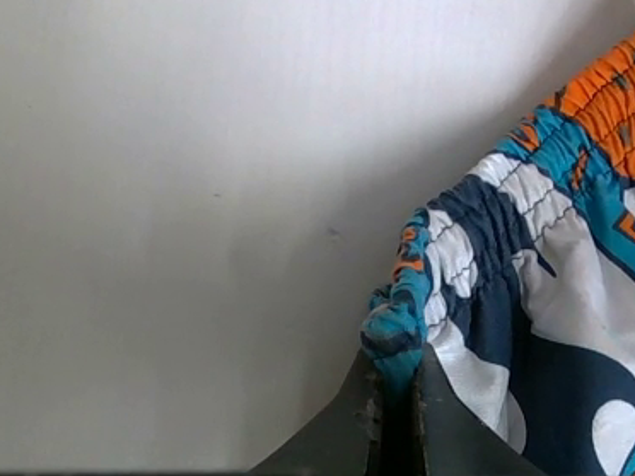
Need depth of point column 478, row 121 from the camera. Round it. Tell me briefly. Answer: I'd estimate 0.18 metres.
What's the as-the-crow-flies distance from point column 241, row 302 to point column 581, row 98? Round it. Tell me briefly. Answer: Approximately 0.10 metres.
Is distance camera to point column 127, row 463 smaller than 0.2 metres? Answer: yes
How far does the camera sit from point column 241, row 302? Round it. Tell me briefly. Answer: Close to 0.15 metres.
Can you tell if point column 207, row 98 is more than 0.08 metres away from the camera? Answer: yes
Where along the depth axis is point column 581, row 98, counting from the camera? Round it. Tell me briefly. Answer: I'd estimate 0.17 metres.
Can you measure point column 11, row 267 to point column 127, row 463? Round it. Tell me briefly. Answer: Looks like 0.05 metres.
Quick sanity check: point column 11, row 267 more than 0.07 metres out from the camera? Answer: yes
